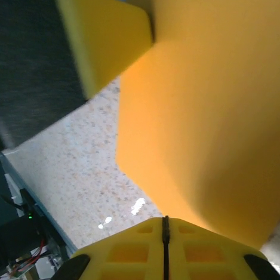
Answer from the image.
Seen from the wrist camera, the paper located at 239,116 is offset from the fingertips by 2.6 cm to the right.
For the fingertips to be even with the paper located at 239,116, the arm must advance 0.9 cm.
